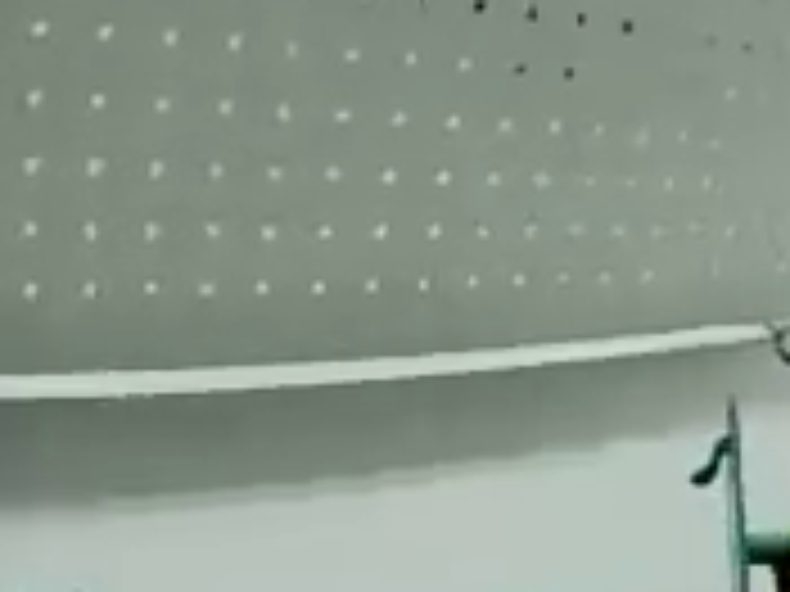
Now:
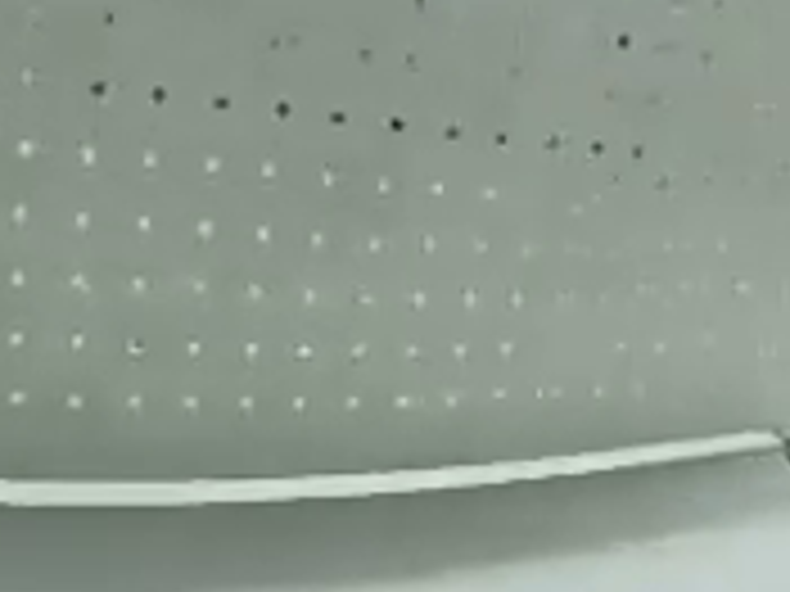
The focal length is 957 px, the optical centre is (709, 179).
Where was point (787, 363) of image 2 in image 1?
[773, 255]
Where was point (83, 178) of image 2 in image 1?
[46, 57]
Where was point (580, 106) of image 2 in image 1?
out of view
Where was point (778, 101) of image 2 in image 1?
out of view
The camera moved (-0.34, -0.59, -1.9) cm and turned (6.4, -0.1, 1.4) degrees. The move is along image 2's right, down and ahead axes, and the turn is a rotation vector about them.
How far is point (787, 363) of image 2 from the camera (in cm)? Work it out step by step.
Match in image 1: (773, 255)
Lens distortion: small
Corrected for the turn = (773, 255) rotated by (-6.4, 0.1, -1.4) degrees = (779, 362)
Parallax in x = 779 − 787 = -8 px, too small to triangulate
Depth by eye ≈ 58.4 cm
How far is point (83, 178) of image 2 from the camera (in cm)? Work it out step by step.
Match in image 1: (46, 57)
Lens distortion: too large to triangulate
Depth by eye ≈ 30.4 cm
